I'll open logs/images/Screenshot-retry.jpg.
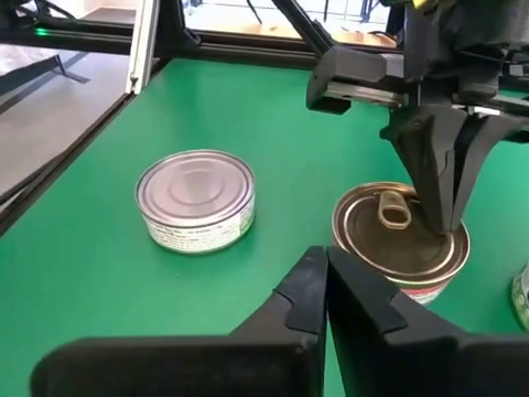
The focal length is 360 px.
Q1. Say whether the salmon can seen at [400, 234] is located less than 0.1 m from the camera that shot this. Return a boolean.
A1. False

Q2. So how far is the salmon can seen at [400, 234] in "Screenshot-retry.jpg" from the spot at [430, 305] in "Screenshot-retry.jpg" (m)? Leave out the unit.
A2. 0.06

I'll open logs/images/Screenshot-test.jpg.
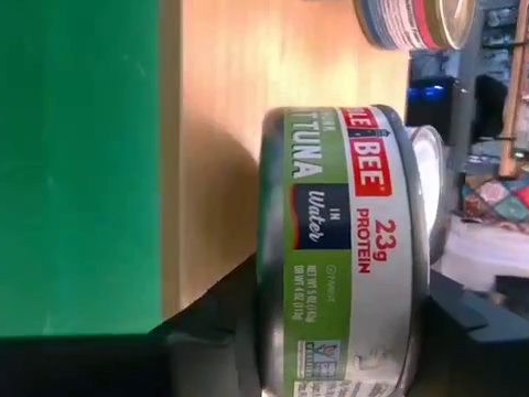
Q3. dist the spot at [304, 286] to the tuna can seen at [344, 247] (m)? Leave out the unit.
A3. 0.01

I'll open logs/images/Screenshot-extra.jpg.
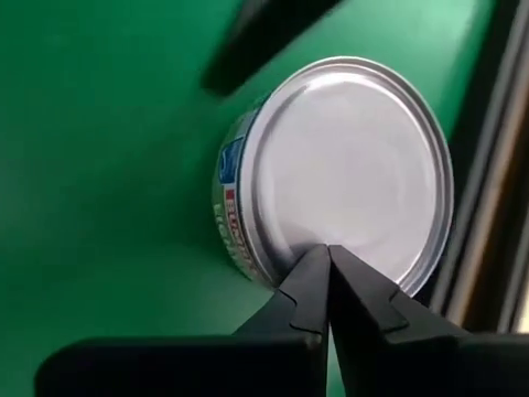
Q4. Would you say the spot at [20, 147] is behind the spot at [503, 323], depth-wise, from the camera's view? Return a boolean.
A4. False

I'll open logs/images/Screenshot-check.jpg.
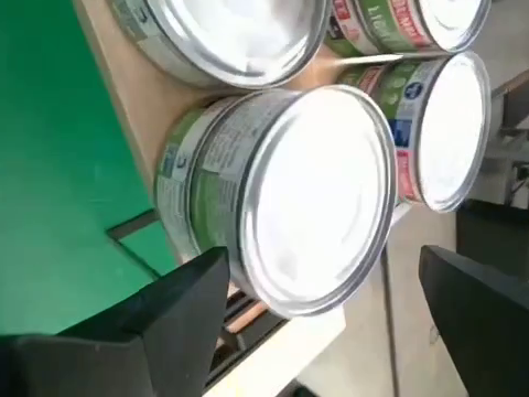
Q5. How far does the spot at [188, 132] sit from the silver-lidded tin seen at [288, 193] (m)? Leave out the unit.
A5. 0.05

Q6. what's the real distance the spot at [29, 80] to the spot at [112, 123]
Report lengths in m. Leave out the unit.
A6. 0.06

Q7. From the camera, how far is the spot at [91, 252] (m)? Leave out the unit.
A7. 0.30

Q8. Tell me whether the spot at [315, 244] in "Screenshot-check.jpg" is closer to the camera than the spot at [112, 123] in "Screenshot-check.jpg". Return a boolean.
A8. True

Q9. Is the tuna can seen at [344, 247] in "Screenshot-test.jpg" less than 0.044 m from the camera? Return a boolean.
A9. False

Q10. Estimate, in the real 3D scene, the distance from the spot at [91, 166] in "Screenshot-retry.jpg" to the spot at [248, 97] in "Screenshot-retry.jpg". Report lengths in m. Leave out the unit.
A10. 0.20

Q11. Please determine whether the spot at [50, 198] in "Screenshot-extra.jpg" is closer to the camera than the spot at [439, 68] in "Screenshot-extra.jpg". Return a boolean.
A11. True

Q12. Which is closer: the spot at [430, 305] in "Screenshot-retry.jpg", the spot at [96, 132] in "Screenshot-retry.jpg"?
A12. spot at [430, 305] in "Screenshot-retry.jpg"

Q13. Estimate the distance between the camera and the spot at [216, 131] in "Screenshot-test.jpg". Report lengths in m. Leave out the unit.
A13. 0.13

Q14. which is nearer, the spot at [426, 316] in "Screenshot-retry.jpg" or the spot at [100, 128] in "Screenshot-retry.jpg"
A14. spot at [426, 316] in "Screenshot-retry.jpg"

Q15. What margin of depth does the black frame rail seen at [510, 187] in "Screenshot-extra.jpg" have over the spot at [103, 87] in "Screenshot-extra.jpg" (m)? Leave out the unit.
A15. 0.09

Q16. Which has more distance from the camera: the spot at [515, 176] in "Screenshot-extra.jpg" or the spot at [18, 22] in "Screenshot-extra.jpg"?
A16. spot at [515, 176] in "Screenshot-extra.jpg"

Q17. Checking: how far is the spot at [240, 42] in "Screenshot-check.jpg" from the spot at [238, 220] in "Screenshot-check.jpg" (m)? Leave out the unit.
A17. 0.07

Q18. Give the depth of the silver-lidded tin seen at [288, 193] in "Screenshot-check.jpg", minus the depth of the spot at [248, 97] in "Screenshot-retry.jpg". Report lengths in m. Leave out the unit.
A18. -0.31

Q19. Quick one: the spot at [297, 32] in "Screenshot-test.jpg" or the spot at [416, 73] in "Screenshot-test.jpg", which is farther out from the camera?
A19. spot at [416, 73] in "Screenshot-test.jpg"

